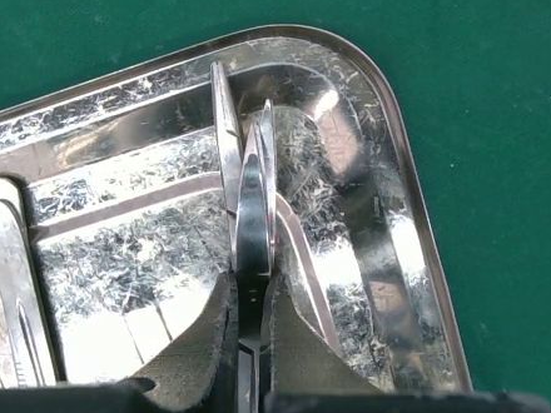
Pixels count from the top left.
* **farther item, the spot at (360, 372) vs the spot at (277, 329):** the spot at (360, 372)
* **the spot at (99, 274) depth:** 6.1 inches
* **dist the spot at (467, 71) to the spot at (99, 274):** 5.0 inches
